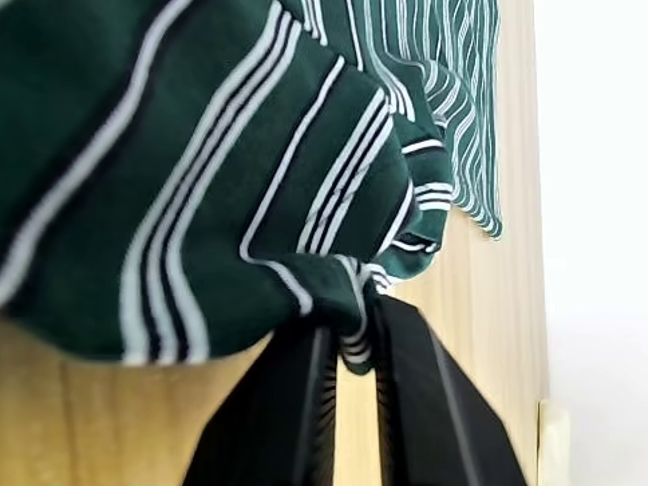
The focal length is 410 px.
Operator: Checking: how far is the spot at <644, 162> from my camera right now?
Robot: ~58.7 cm
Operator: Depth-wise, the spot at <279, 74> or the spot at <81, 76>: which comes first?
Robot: the spot at <81, 76>
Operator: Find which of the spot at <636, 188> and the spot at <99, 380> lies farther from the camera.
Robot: the spot at <636, 188>
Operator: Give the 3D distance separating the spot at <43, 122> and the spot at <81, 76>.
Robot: ~1.3 cm
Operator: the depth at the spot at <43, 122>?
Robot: ~8.4 cm
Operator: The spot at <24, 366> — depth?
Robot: ~8.4 cm
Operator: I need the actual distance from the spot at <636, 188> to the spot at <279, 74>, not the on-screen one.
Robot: ~65.4 cm
